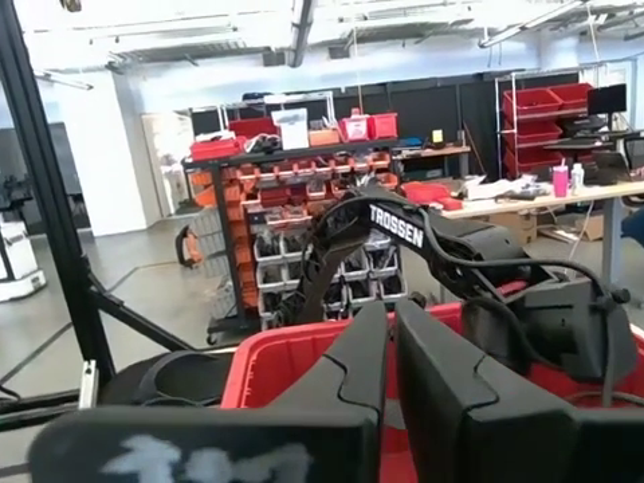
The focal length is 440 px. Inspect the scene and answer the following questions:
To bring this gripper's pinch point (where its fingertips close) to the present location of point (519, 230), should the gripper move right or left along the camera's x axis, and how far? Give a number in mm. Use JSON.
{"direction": "right", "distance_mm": 1683}

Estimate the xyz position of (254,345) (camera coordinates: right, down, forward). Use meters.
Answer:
(-0.080, 0.124, 0.519)

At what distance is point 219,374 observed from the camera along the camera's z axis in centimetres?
75.1

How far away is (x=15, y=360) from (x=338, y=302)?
2235 millimetres

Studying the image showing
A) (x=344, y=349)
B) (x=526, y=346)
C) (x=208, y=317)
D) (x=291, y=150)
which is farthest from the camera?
(x=208, y=317)

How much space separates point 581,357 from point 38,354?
3.472m

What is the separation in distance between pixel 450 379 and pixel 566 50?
6085mm

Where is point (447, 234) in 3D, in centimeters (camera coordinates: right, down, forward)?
(12.4, -0.7, 42.0)

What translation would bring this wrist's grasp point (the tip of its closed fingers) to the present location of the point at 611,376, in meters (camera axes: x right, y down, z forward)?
(0.196, 0.080, 0.196)

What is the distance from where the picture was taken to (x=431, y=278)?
10.730ft

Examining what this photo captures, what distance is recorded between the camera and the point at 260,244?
249.0 cm

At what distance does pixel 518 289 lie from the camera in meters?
0.369

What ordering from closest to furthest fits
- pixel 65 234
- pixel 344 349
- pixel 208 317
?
pixel 344 349
pixel 65 234
pixel 208 317

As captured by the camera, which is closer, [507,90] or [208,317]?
[208,317]

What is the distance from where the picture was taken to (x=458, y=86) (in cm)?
436.3

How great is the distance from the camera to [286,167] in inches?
91.40

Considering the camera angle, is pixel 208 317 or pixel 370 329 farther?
pixel 208 317

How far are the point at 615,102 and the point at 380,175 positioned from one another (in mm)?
2946

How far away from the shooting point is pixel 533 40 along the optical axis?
16.223ft

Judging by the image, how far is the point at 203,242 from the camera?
2.813 m

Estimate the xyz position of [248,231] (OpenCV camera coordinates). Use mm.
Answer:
(-425, -58, 2578)

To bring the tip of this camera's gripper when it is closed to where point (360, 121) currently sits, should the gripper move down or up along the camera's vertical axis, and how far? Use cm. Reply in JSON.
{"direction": "up", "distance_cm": 63.8}

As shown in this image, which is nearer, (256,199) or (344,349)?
(344,349)

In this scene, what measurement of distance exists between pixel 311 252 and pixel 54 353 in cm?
300.0

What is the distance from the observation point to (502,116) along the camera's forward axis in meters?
4.378

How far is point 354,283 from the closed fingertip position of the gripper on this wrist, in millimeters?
2313

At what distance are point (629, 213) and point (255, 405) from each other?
11.354ft
